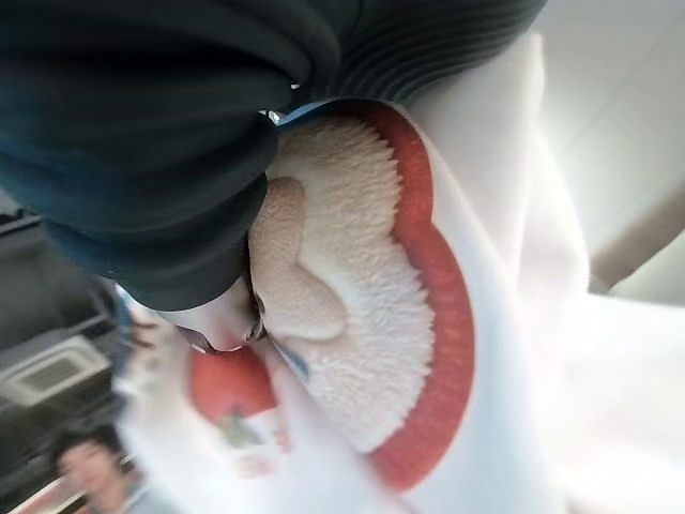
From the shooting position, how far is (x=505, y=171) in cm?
8.4

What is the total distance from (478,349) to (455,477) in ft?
0.140

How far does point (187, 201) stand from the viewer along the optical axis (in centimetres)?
6.4

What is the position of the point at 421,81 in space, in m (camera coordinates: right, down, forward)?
(0.024, -0.047, 0.084)

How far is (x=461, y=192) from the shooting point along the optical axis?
0.284ft

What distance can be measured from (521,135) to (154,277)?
0.092 metres

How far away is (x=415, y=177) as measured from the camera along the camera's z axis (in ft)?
0.285

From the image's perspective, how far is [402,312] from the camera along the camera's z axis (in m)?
0.090

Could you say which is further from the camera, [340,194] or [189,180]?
[340,194]

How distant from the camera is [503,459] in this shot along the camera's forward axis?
90mm

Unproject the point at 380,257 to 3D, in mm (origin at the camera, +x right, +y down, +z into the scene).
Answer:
(15, -4, 89)

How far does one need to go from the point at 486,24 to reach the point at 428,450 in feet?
0.340

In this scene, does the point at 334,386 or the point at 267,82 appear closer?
the point at 267,82

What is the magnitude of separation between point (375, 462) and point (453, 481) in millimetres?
22

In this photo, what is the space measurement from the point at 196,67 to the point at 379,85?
1.94 inches

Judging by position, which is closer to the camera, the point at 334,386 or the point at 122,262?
the point at 122,262

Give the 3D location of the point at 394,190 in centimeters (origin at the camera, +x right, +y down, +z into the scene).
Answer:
(1.8, -2.2, 8.8)

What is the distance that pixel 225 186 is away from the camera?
0.224 ft

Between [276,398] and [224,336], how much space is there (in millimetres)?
40

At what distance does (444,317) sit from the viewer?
0.087 m

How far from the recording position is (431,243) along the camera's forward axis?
8.4cm
